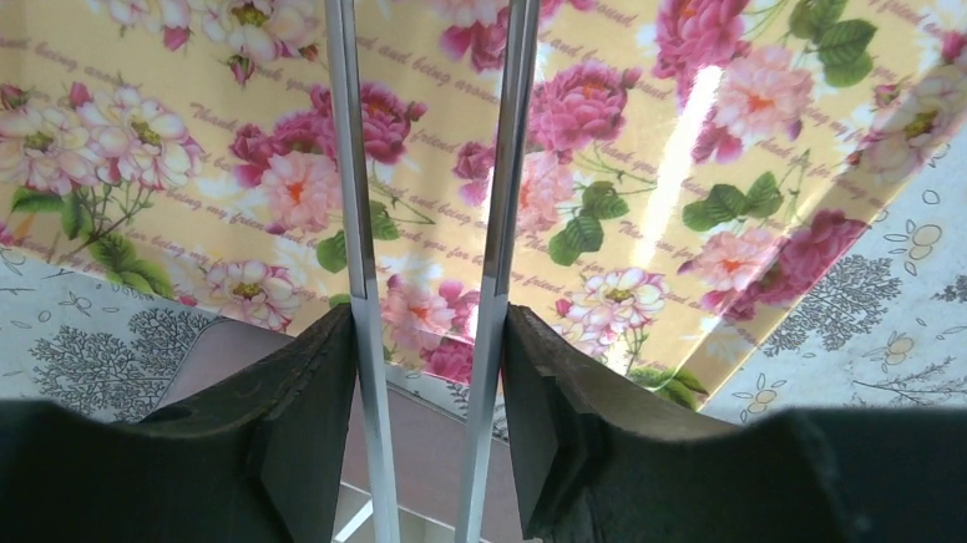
Tell me how much farther the gripper must advance to line up with the floral tray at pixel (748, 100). [m] Return JSON.

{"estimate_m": 0.071}

Camera view: the floral tray left or right of the gripper? Return JSON.

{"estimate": "right"}

